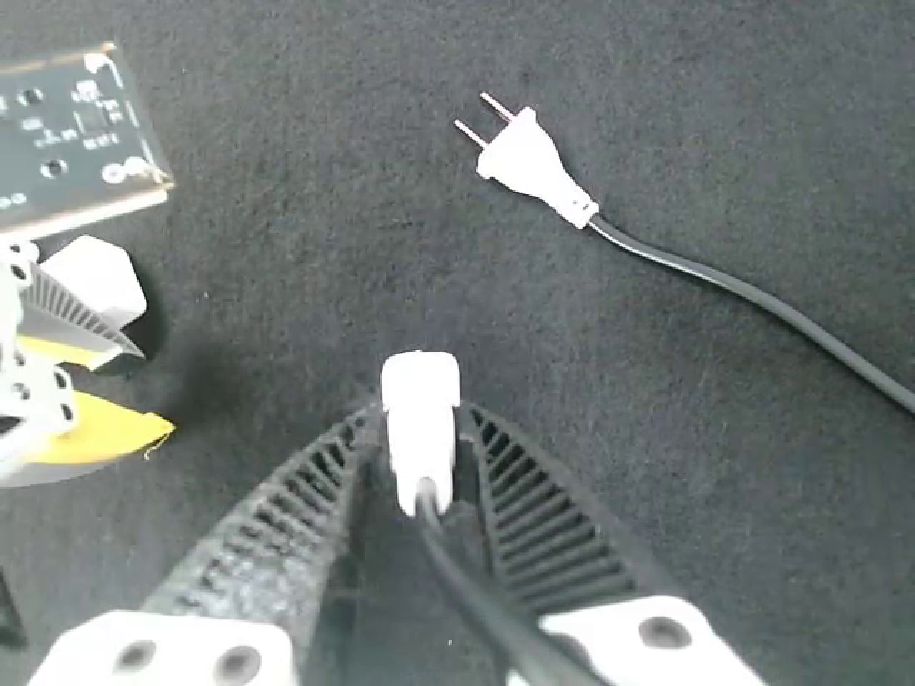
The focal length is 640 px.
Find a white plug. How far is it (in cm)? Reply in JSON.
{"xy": [418, 408], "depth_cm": 12.7}
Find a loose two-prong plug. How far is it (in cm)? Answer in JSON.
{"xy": [529, 156], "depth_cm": 20.6}
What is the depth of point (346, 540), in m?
0.095
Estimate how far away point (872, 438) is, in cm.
18.0
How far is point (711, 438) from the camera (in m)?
0.189
